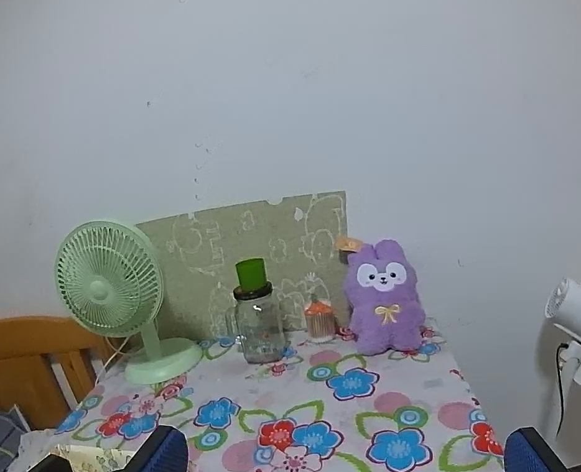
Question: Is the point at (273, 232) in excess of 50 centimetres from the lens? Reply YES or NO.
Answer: YES

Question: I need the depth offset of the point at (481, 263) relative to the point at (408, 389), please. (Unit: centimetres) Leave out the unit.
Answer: 22.7

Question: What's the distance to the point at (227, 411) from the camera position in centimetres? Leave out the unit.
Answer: 54.5

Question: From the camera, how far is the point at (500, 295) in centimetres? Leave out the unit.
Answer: 75.7

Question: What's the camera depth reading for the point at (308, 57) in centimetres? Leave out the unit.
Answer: 72.1

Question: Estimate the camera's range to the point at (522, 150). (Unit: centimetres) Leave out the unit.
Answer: 70.0

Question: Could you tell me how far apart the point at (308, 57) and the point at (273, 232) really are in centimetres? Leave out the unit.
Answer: 37.2

